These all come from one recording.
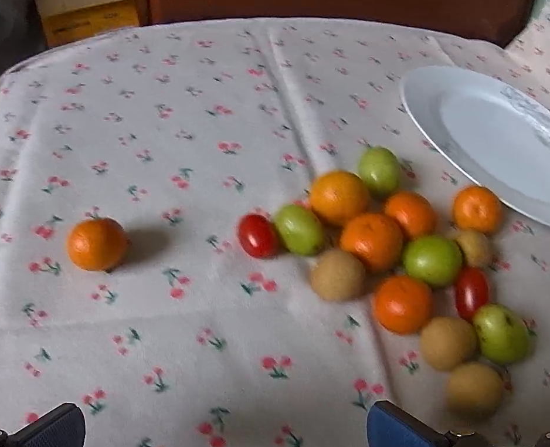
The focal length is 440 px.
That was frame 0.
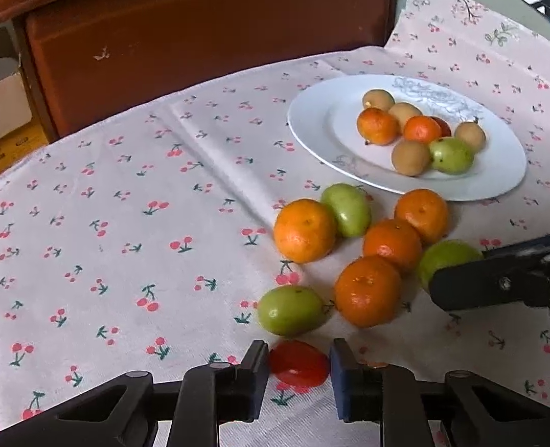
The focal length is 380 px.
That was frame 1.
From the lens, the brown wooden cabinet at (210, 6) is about 13.2 inches away.
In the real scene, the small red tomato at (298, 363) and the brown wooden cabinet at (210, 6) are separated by 13.5 inches, point to point.
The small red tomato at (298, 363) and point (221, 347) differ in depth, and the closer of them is the small red tomato at (298, 363).
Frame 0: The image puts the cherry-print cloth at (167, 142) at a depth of 11.5 inches.
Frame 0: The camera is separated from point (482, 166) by 11.9 inches.
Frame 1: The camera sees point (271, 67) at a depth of 16.2 inches.
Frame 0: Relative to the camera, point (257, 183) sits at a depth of 10.7 inches.
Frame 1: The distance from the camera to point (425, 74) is 16.5 inches.
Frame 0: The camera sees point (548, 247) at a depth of 10.5 inches.
